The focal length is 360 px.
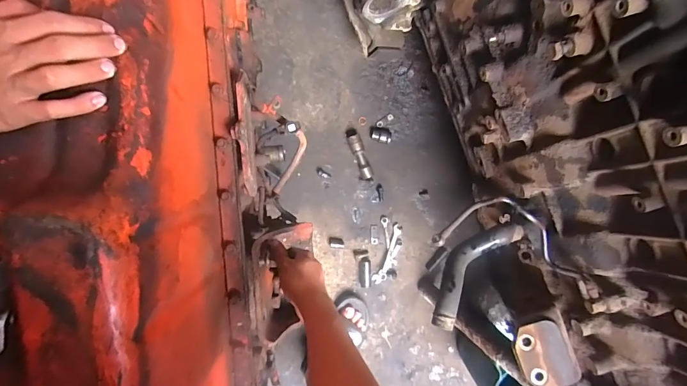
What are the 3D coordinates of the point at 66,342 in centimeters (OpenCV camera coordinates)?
(-20.9, 11.3, 27.4)

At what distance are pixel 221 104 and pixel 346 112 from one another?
1.980 ft

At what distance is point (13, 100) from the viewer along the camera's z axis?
0.31 meters

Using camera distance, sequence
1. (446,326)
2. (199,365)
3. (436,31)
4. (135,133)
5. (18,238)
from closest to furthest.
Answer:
(18,238), (135,133), (199,365), (446,326), (436,31)

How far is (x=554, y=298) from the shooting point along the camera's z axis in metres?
0.71

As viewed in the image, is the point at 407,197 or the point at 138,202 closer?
the point at 138,202

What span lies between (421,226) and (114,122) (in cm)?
90.0

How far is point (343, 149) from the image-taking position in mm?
1063

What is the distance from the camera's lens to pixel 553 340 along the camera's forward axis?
0.65 m

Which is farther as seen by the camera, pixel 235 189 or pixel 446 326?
pixel 446 326

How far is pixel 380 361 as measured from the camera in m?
1.12

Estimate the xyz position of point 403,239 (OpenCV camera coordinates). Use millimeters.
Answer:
(182, 140, 1095)

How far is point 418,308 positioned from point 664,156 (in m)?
0.78

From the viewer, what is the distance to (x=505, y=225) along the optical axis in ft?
2.36

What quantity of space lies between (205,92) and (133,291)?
285 millimetres

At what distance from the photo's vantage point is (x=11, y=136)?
0.34 metres

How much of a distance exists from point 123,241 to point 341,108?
834 mm

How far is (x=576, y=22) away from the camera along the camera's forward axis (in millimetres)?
510

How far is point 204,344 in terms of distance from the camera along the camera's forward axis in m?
0.43

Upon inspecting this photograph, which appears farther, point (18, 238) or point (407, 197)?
point (407, 197)

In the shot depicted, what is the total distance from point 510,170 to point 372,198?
429mm

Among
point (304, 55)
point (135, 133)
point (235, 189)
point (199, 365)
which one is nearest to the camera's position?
point (135, 133)

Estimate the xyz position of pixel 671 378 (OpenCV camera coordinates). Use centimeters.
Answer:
(51.5, 29.2, 57.0)
